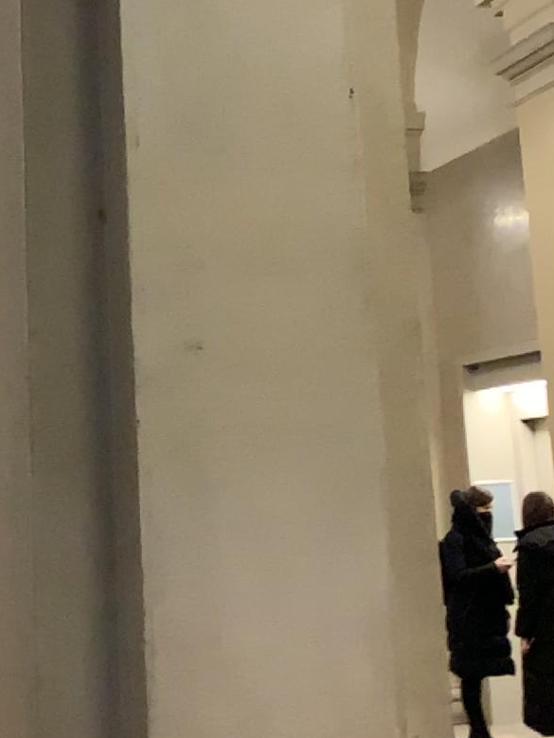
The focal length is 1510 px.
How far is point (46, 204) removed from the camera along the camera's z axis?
3154mm

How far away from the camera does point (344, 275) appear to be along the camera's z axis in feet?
10.4

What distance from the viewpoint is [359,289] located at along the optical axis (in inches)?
126

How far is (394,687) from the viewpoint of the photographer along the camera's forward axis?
3.20m

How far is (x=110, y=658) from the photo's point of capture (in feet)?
10.4

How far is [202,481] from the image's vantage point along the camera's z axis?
3060mm

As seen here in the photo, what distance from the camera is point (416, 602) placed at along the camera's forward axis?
330 centimetres

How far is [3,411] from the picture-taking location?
320 centimetres

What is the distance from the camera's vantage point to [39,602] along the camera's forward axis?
320 cm
